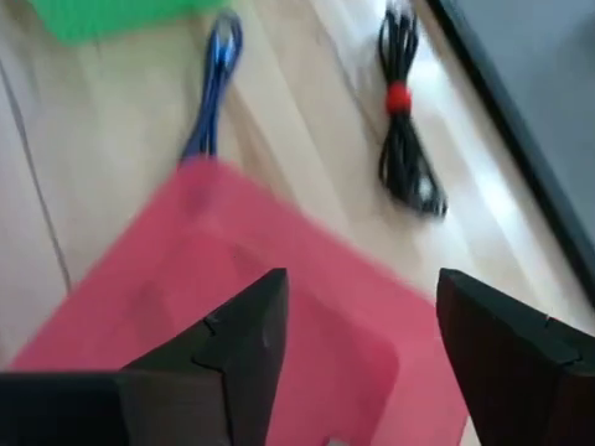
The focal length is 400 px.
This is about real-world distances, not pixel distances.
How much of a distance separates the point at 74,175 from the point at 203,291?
0.337ft

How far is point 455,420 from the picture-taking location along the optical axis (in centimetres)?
20.4

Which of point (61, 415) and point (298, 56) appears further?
point (298, 56)

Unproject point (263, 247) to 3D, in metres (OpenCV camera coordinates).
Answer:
(-0.022, 0.016, 0.267)

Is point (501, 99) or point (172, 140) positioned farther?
point (501, 99)

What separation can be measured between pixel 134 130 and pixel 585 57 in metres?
2.100

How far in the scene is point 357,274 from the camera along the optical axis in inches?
10.98

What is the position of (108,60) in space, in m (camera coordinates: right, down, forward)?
(-0.125, -0.109, 0.278)

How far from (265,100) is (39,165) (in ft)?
0.495

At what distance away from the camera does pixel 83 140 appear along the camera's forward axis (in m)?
0.257

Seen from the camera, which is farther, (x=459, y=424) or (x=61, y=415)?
(x=459, y=424)

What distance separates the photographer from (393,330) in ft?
0.901

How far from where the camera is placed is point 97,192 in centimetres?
24.9

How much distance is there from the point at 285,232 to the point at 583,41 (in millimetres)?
2111

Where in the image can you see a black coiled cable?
(403, 124)

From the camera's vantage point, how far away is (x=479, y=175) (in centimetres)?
34.6

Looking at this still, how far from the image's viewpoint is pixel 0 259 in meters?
0.225

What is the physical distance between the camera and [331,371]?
0.255 m

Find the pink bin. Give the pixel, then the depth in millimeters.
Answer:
(205, 266), 253 millimeters

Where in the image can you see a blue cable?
(213,86)
